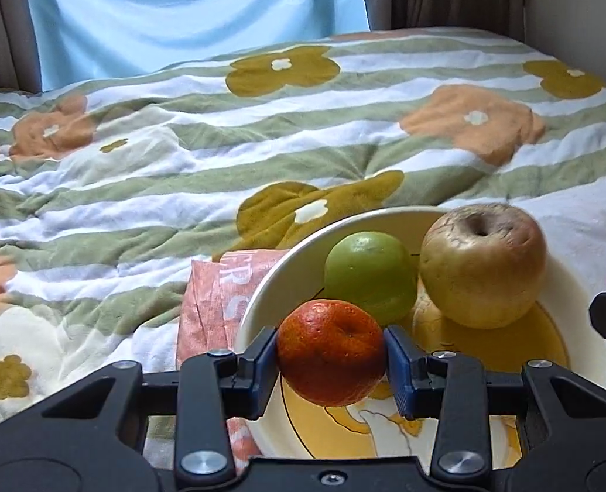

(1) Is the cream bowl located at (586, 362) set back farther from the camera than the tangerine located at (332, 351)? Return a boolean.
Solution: true
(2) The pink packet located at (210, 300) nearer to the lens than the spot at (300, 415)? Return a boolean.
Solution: false
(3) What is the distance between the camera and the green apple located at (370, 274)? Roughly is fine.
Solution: I'd say 9 in.
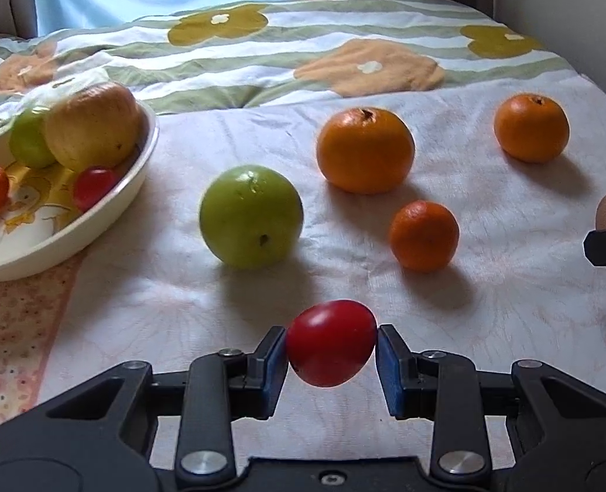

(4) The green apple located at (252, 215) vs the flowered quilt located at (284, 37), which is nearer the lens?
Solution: Should be the green apple.
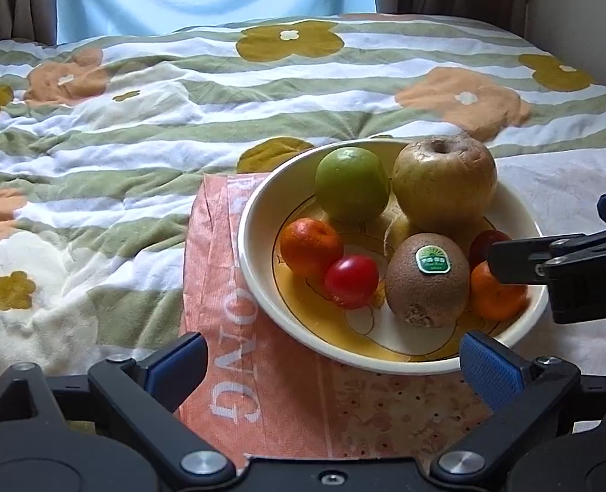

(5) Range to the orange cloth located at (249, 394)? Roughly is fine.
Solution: That's 9 in.
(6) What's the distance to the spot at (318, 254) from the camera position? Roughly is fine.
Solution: Maybe 10 in.
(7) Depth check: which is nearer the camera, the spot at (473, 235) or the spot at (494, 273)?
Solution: The spot at (494, 273) is nearer the lens.
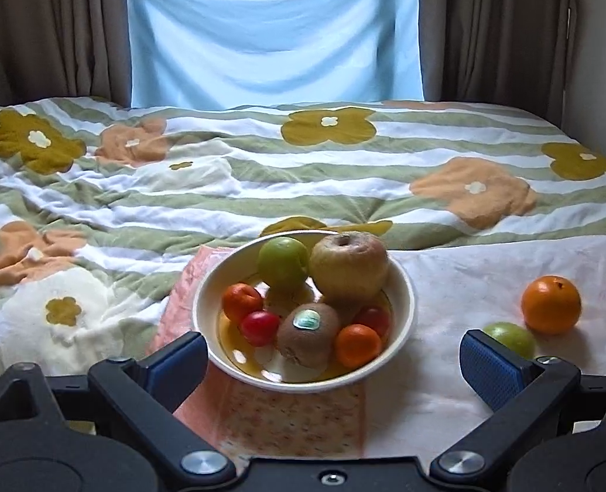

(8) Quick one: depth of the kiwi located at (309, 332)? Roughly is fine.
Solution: Close to 13 in.
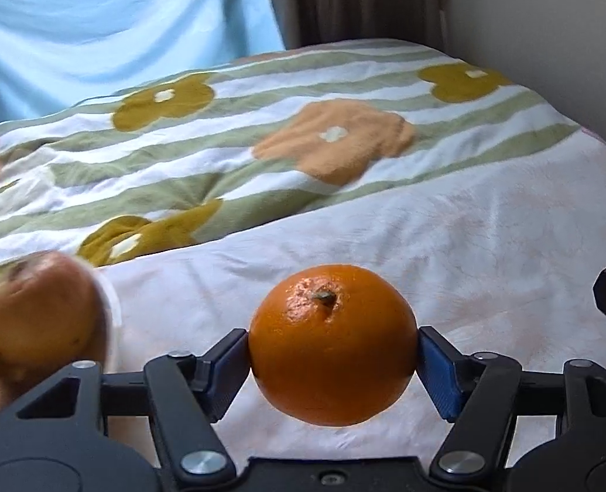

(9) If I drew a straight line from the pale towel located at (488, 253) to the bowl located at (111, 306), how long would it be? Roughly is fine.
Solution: Around 9 in, point to point.
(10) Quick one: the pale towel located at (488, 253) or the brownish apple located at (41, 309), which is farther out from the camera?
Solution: The pale towel is farther.
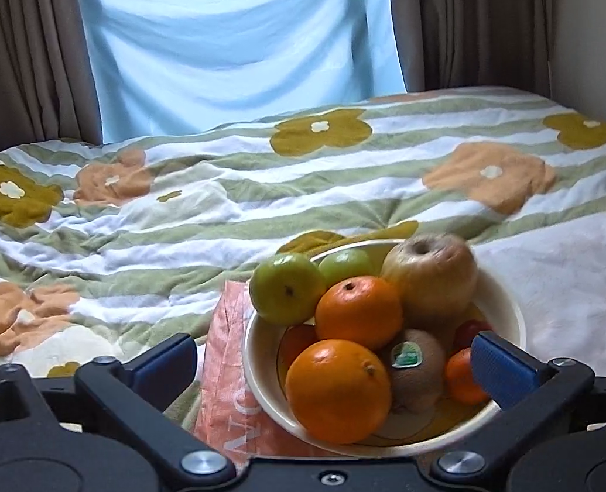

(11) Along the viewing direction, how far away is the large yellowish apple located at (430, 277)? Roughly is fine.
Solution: Depth: 11 in.
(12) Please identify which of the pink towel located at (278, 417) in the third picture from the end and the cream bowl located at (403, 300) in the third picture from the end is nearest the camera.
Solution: The pink towel is closer.
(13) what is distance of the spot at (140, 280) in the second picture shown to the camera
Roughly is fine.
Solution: The camera is 9 in from the spot at (140, 280) in the second picture shown.
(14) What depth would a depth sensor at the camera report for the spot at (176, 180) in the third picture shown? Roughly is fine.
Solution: It's 26 in away.
